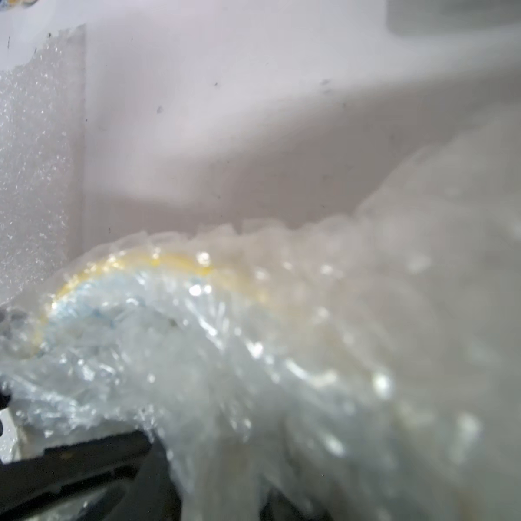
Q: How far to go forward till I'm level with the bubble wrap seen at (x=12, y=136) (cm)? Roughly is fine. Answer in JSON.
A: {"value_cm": 22}
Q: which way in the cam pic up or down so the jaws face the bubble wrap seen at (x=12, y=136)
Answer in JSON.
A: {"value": "up"}
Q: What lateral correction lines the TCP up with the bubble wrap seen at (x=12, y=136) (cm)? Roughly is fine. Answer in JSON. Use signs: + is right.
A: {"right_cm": -19}
